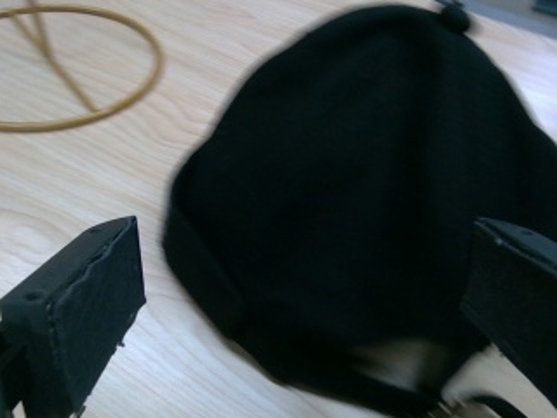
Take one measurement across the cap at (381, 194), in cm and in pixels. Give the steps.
Actual size ≈ 14.4 cm
Edges: (245, 351), (494, 65)
Apparent size = √((494 − 245)² + (351 − 65)²) = 379 px
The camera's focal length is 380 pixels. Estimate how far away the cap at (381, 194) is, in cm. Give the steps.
Depth = focal length × actual size / apparent size = 380 × 14.4 / 379 = 14.4 cm
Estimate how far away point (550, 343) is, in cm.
6.6
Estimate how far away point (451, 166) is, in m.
0.125
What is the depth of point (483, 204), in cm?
12.6
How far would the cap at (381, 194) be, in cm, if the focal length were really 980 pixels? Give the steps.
Depth = focal length × actual size / apparent size = 980 × 14.4 / 379 = 37.2 cm
